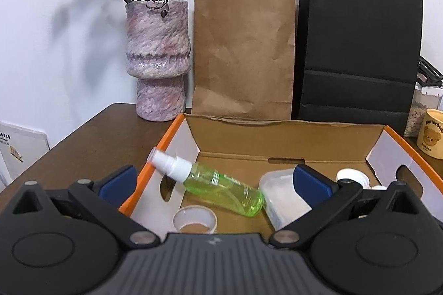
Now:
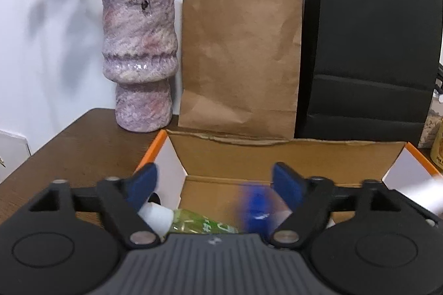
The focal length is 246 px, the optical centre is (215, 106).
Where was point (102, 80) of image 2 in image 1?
[122, 79]
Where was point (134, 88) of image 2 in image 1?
[154, 83]
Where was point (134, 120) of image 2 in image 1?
[153, 111]
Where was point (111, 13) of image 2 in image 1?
[135, 20]
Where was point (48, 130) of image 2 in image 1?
[68, 126]
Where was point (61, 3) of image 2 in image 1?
[82, 10]
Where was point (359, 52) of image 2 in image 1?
[344, 51]
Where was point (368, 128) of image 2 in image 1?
[355, 116]
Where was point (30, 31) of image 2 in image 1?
[53, 34]
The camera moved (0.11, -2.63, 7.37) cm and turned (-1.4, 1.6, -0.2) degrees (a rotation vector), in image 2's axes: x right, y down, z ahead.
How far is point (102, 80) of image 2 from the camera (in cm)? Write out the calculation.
Same point in image 1: (122, 79)
Lens distortion: too large to triangulate
Depth by eye: about 52.0 cm
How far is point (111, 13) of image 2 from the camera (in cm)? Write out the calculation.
Same point in image 1: (135, 20)
Lens distortion: too large to triangulate
Depth by eye: about 33.6 cm
